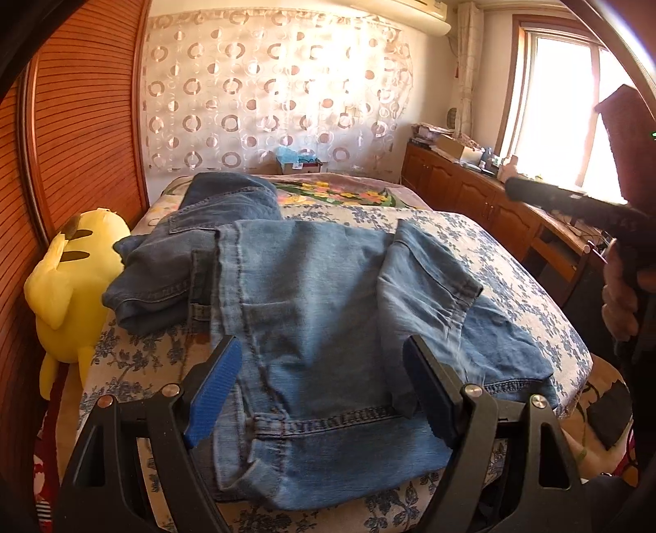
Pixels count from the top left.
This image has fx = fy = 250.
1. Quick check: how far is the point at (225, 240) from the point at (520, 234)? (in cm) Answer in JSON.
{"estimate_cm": 158.4}
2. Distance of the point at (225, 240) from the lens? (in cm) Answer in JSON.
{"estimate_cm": 18.2}
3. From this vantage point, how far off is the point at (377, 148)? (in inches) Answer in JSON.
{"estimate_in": 78.3}
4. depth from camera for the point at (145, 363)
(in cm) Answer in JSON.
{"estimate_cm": 17.4}
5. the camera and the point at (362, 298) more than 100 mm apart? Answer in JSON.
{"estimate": true}
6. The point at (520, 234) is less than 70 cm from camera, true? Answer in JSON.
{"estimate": false}
